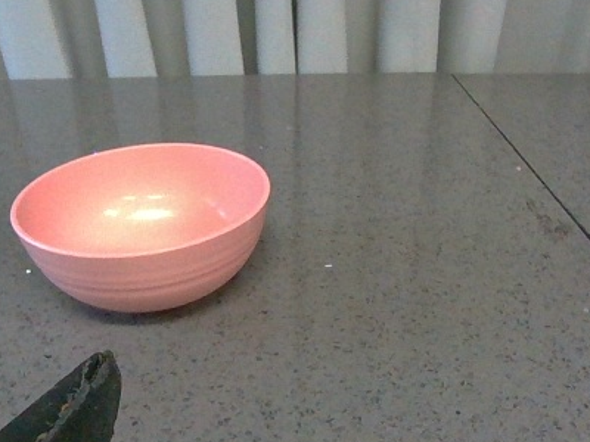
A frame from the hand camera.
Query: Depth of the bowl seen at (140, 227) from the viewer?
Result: Somewhere near 37.6 centimeters.
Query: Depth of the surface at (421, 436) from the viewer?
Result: Somewhere near 24.1 centimeters.
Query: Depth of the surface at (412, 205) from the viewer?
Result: Somewhere near 42.0 centimeters.
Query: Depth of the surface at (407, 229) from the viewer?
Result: Somewhere near 39.2 centimeters.
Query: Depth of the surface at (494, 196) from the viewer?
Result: Somewhere near 43.3 centimeters.
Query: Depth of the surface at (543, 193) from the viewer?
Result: Somewhere near 43.5 centimeters.
